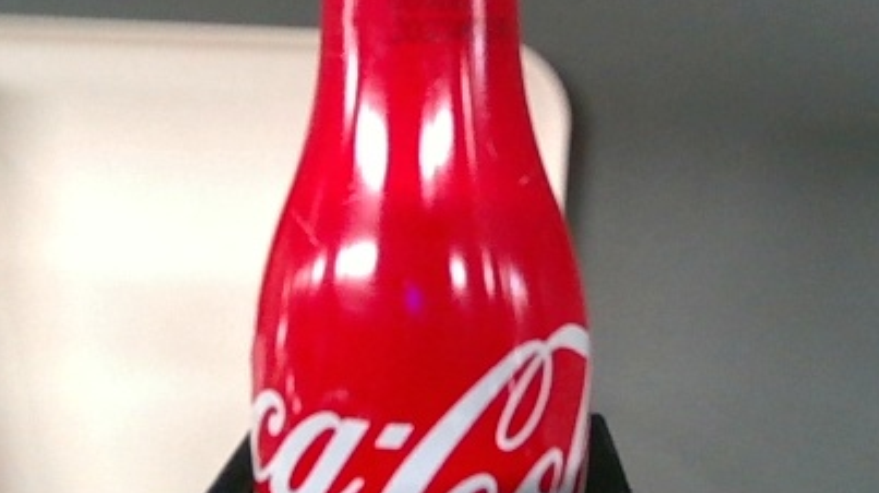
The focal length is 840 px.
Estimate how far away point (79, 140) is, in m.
0.38
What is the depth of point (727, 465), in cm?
33.0
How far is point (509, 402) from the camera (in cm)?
10.6
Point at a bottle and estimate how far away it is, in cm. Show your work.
Position in the image: (419, 295)
Opposite edges: (275, 235), (568, 235)
Size in pixels = 568 - 275 = 293 px
True size ≈ 3.9 cm
Depth = focal length * true size / size in pixels = 840 * 3.9 / 293 = 11.2 cm
